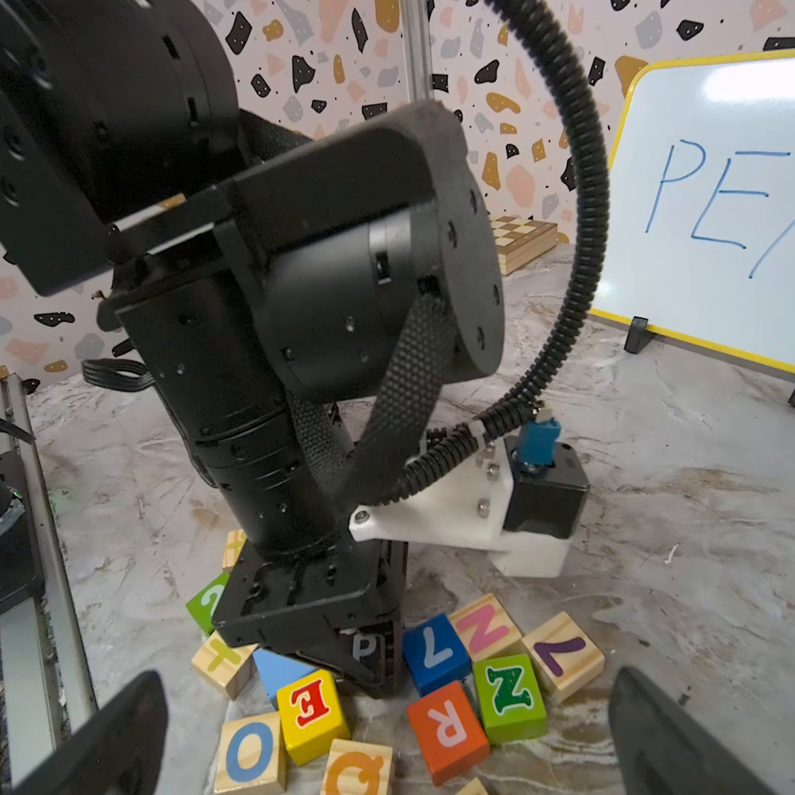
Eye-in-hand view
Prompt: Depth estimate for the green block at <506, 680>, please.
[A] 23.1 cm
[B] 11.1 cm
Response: A

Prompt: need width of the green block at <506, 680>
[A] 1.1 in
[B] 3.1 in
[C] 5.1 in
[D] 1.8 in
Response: A

